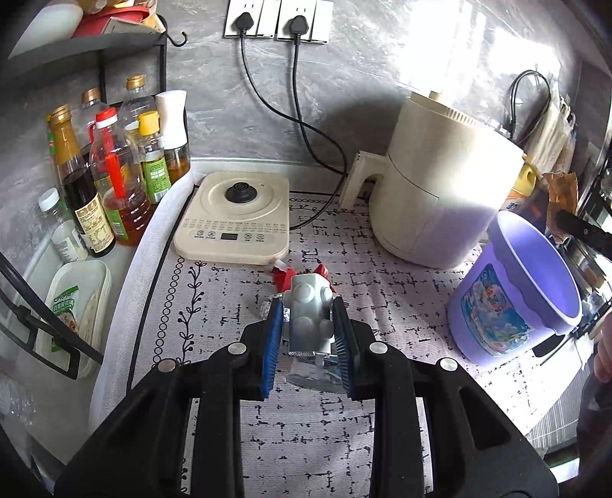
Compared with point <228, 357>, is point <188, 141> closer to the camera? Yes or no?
No.

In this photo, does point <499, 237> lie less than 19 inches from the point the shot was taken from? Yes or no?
Yes.

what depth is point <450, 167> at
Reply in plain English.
The depth of point <450, 167> is 9.8 inches.

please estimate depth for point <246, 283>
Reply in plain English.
The camera is separated from point <246, 283> by 11.9 inches.

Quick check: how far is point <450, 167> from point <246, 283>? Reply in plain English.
In the real scene, point <450, 167> and point <246, 283> are separated by 12.1 inches, point to point.

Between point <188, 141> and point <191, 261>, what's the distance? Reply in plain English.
The straight-line distance between point <188, 141> and point <191, 261> is 10.2 inches.

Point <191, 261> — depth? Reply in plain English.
The z-distance from the camera to point <191, 261> is 12.3 inches.

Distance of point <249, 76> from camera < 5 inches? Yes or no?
No.

